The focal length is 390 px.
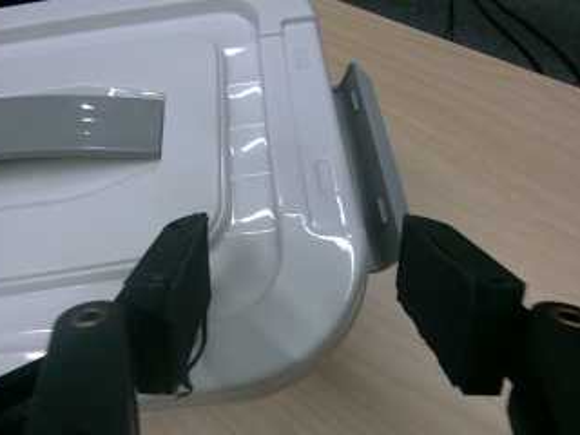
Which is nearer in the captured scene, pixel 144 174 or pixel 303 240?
pixel 303 240

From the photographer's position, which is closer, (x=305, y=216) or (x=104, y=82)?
(x=305, y=216)

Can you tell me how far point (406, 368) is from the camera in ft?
0.698

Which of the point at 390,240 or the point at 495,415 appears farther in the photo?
the point at 495,415

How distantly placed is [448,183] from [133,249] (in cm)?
21.7

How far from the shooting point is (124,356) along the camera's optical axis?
2.08 inches

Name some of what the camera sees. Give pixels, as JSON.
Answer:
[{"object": "raised grey side latch", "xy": [374, 171]}]

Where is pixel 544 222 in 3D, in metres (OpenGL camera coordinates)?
(0.156, -0.003, -0.248)

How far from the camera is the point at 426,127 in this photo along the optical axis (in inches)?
11.32

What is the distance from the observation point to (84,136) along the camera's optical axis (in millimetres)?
134

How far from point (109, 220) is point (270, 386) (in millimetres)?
69

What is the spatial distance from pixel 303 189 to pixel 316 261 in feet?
0.085

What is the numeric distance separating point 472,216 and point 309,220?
0.605 feet

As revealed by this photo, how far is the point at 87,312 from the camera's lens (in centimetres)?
6.1

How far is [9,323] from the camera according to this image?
9.6 centimetres

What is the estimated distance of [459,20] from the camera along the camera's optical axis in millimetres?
1262

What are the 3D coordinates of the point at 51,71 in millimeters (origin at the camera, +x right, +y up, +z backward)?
(-102, 63, -162)

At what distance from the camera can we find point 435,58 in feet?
1.051
